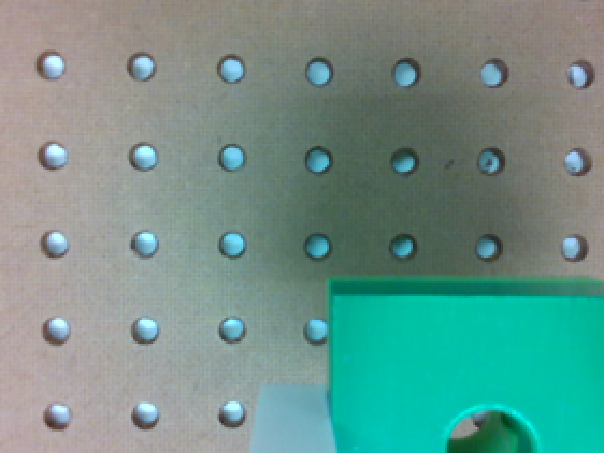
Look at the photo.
The distance from the camera to the spot at x=519, y=108 is 19 centimeters.
Looking through the camera, the spot at x=91, y=239 is about 19 centimeters away.
The scene depth at the spot at x=39, y=355 is 19 centimeters.
Relative to the camera, the spot at x=452, y=172 sits at a depth of 19 centimeters.
